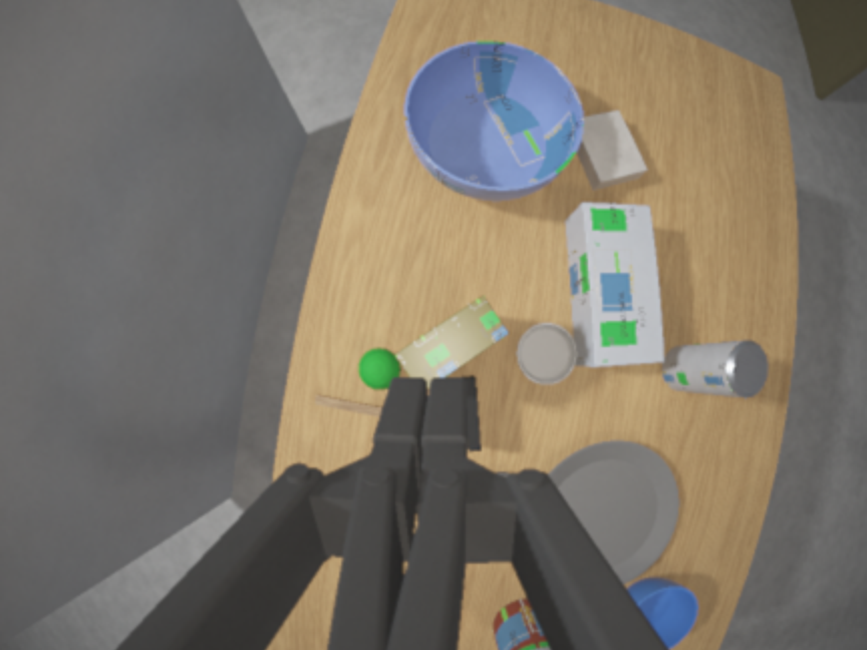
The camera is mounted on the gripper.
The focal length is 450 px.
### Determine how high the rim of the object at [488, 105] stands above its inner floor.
72 millimetres

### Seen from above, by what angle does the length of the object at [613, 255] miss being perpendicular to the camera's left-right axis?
2 deg

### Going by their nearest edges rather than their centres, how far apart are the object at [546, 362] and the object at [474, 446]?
48 millimetres

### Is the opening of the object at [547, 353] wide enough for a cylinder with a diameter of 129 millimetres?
no

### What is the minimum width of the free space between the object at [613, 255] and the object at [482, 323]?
91 millimetres

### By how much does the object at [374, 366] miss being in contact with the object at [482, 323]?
7 millimetres

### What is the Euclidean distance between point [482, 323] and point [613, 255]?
165 millimetres

